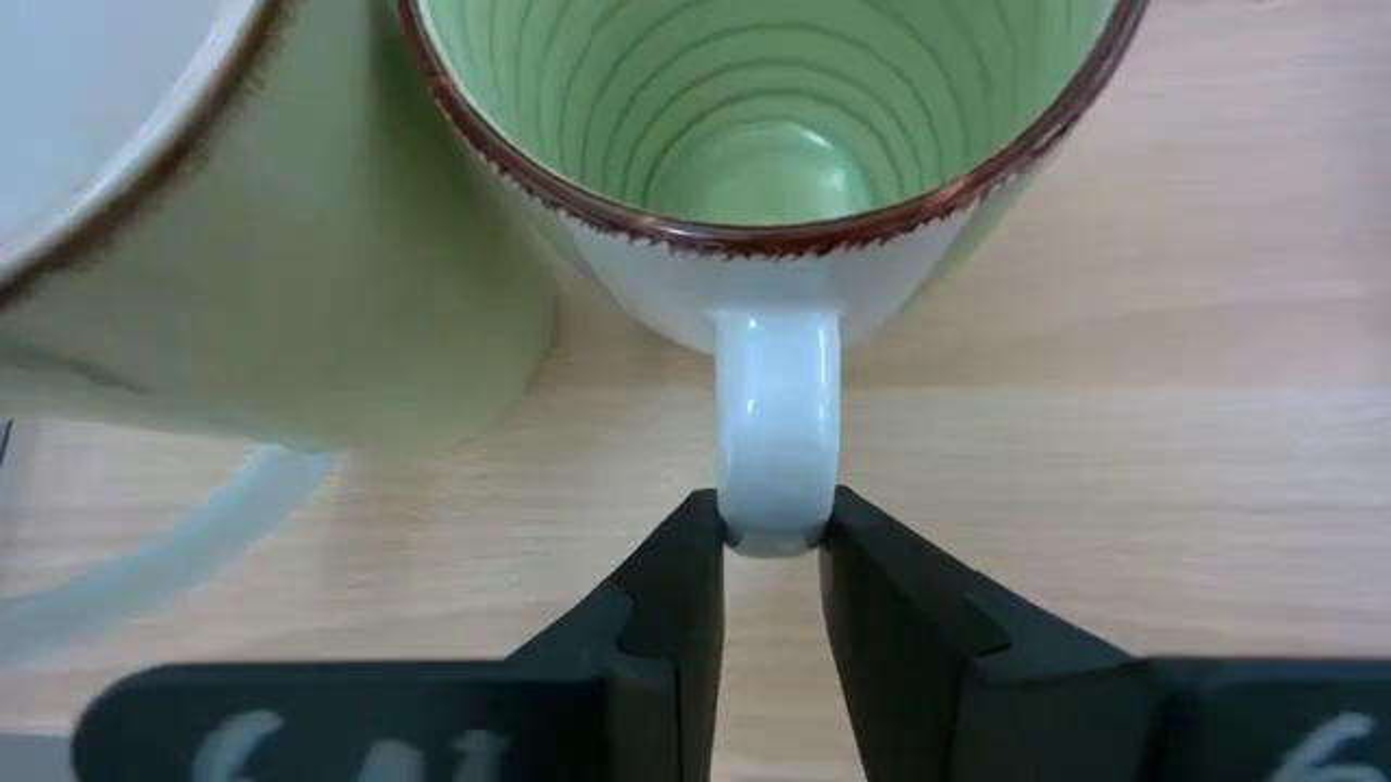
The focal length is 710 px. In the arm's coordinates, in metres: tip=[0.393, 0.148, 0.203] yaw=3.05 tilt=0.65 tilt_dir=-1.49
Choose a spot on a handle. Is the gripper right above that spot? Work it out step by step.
Handle: pixel (774, 344)
Where the gripper would land: (767, 521)
Error right in the picture ≈ 0.002 m
Error up in the picture ≈ 0.017 m
Picture right, in the arm's axes = (cos(yaw), sin(yaw)) = (cos(3.05), sin(3.05)) = (-0.996, 0.091)
Picture up, in the arm's axes = (-sin(yaw), cos(yaw)) = (-0.091, -0.996)
Move = error right × picture right + error up × picture up = 0.002 × (-0.996, 0.091) + 0.017 × (-0.091, -0.996) = (-0.004, -0.017) m
Target = tip + move = (0.393, 0.148) + (-0.004, -0.017) = (0.389, 0.131) m
Length of the move = √((-0.004)² + (-0.017)²) = 0.017 m
Lined up (within 0.02 m)? 0.017 < 0.02, so yes
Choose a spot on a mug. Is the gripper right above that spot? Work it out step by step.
Mug: pixel (774, 150)
Where the gripper would land: (767, 521)
Error right in the picture ≈ 0.003 m
Error up in the picture ≈ 0.082 m
Picture right, in the arm's axes = (cos(yaw), sin(yaw)) = (cos(3.05), sin(3.05)) = (-0.996, 0.091)
Picture up, in the arm's axes = (-sin(yaw), cos(yaw)) = (-0.091, -0.996)
Move = error right × picture right + error up × picture up = 0.003 × (-0.996, 0.091) + 0.082 × (-0.091, -0.996) = (-0.010, -0.081) m
Target = tip + move = (0.393, 0.148) + (-0.010, -0.081) = (0.383, 0.067) m
Length of the move = √((-0.010)² + (-0.081)²) = 0.082 m
Lined up (within 0.02 m)? 0.082 ≥ 0.02, so no
